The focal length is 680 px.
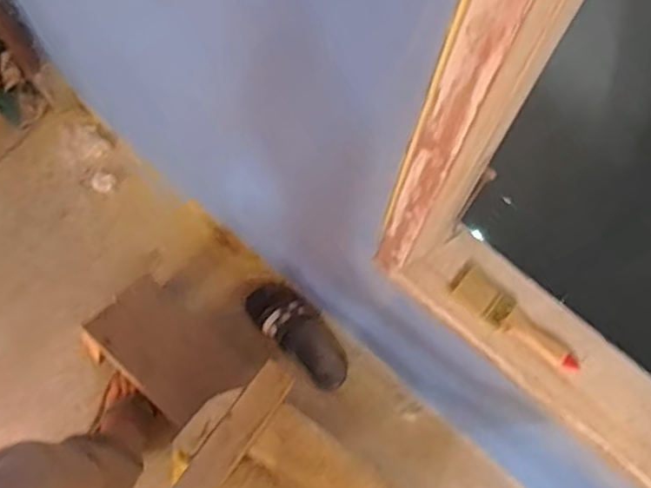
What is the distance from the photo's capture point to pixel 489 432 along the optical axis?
1124 mm

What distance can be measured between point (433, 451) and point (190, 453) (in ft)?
2.307

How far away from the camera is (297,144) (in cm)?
110.9

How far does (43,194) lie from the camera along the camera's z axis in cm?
141.7

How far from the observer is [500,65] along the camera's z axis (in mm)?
458

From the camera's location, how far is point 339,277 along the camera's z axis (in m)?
1.169

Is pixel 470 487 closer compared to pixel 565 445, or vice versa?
pixel 565 445

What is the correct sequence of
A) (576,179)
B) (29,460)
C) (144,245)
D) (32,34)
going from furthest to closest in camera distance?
(576,179) > (144,245) > (32,34) > (29,460)

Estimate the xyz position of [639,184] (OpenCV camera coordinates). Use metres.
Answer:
(0.737, -0.140, 1.598)

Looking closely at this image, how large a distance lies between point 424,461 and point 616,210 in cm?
78.5

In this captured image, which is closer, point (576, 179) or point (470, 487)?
point (470, 487)

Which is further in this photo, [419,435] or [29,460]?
[419,435]

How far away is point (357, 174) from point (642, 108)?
2.682 ft

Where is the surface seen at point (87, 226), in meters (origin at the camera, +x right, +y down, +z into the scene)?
(-0.493, -0.037, 1.410)

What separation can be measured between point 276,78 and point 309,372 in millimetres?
564

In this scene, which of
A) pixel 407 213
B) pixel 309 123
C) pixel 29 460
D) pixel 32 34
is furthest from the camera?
pixel 32 34

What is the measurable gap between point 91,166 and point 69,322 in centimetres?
33.3

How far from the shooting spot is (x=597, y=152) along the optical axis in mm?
1599

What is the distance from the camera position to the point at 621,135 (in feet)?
5.144

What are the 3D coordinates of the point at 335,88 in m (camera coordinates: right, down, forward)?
(0.015, -0.245, 1.067)

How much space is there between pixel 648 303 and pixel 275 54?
175.6 centimetres

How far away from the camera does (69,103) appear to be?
1432 mm

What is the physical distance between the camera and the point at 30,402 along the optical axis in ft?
4.316
